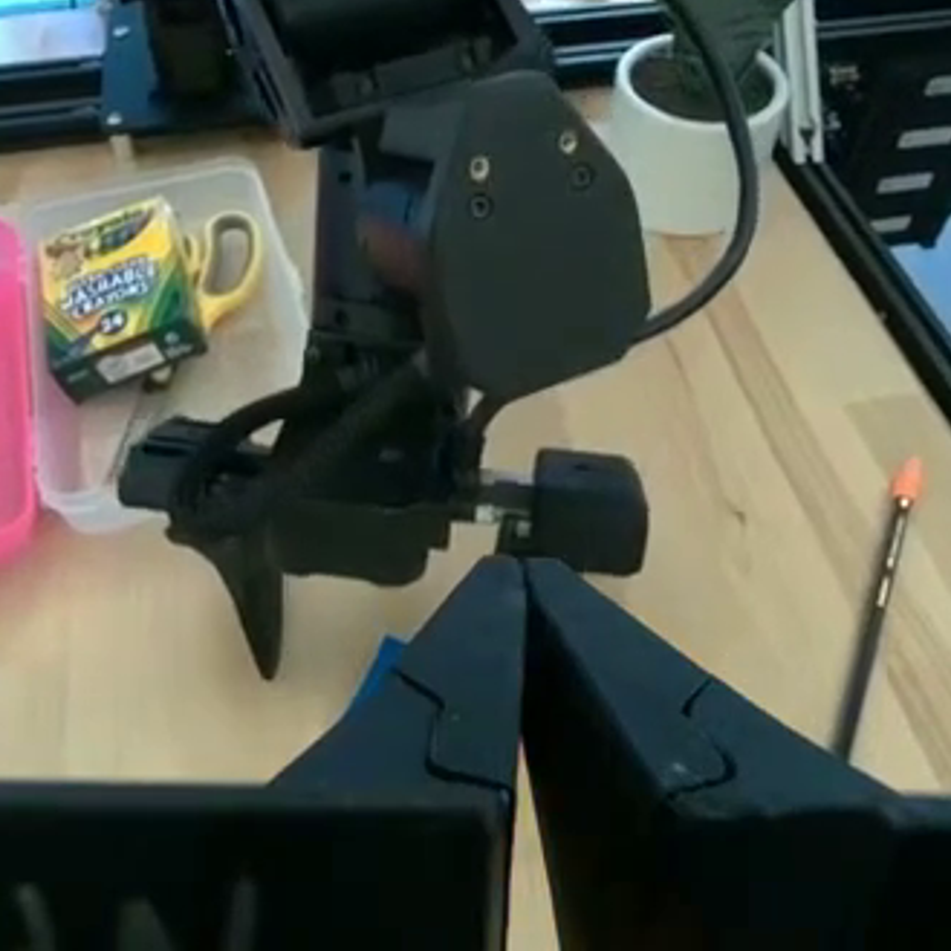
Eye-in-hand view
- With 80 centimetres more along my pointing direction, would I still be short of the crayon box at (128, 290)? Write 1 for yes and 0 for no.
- 0
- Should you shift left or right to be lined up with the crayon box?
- Left.
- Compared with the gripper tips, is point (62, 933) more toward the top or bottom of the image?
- Bottom.
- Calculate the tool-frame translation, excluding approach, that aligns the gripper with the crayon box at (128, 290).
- Left 16.4 centimetres / down 3.4 centimetres.
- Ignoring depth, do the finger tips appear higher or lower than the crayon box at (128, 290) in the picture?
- Lower.
